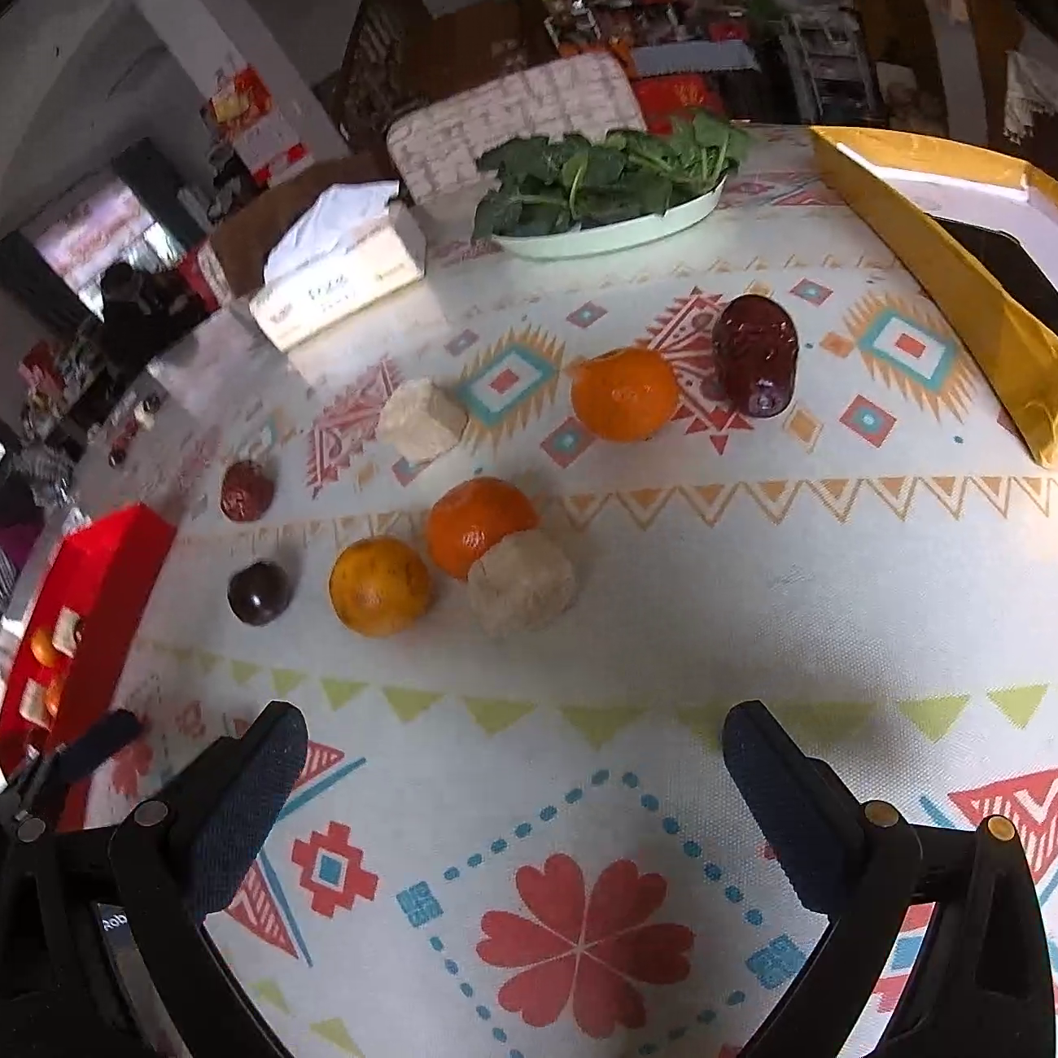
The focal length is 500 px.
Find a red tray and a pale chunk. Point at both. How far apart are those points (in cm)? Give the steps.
Red tray: pixel (129, 556), depth ≈ 25.4 cm
Pale chunk: pixel (522, 582), depth ≈ 12.7 cm
Offset across the image ≈ 25.1 cm
Depth offset = 25.4 - 12.7 = 12.7 cm
Total distance = √(offset across the image² + depth offset²) = √(25.1² + 12.7²) = 28.1 cm
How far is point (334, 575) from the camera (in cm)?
15.4
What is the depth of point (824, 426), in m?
0.145
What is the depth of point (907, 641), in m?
0.102
